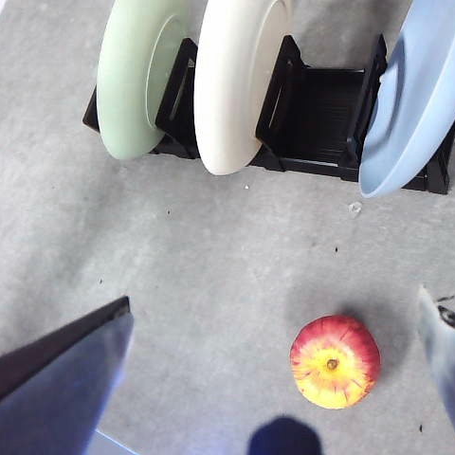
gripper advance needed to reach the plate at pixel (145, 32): 0.292 metres
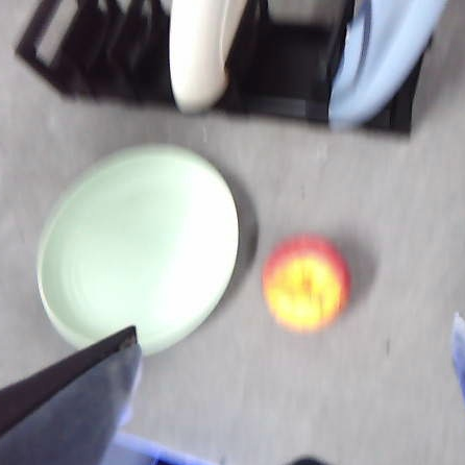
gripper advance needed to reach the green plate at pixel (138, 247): 0.315 metres
